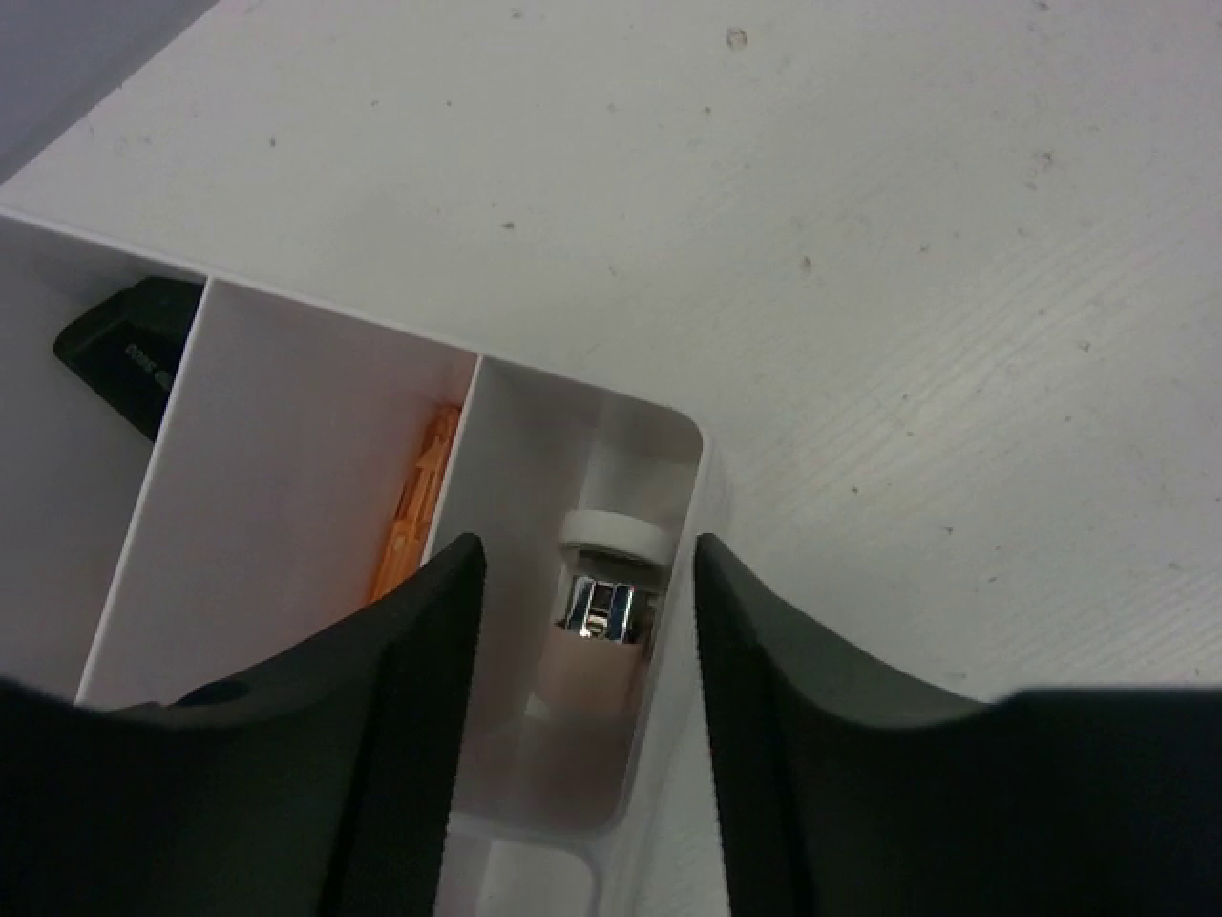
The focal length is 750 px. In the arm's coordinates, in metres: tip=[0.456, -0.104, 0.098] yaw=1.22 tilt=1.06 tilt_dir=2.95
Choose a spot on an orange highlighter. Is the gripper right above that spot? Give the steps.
Orange highlighter: pixel (417, 501)
Where the gripper would land: (611, 590)
Gap right in the image: about -0.072 m
Gap up in the image: about 0.028 m
Image right, in the arm's axes = (cos(yaw), sin(yaw)) = (cos(1.22), sin(1.22)) = (0.344, 0.939)
Image up, in the arm's axes = (-sin(yaw), cos(yaw)) = (-0.939, 0.344)
Move = gap right * image right + gap up * image up = -0.072 * (0.344, 0.939) + 0.028 * (-0.939, 0.344) = (-0.051, -0.058) m
New position = tip + move = (0.456, -0.104) + (-0.051, -0.058) = (0.405, -0.162) m
Distance to move = sqrt((-0.051)^2 + (-0.058)^2) = 0.077 m
Lined up (within 0.02 m)? 0.077 >= 0.02, so no
